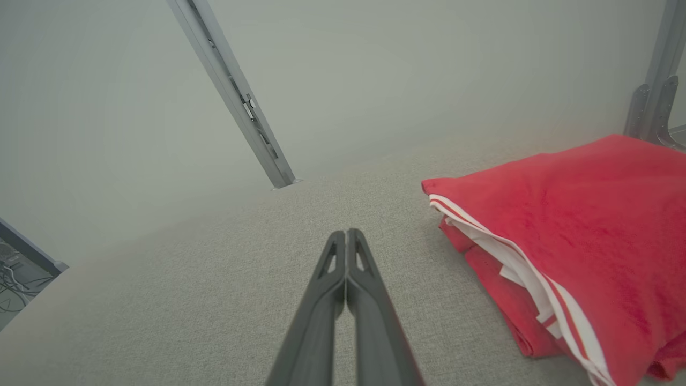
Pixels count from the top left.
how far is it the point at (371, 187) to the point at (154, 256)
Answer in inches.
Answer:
About 14.8 inches, straight-line.
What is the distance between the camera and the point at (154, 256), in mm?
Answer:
I'd estimate 431 millimetres.
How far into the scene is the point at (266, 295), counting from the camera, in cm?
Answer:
27.3 centimetres or so.
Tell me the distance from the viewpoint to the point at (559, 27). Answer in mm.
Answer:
About 523 millimetres from the camera.
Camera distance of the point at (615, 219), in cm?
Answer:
That's 16.4 centimetres.
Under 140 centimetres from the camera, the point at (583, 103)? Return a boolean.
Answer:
True
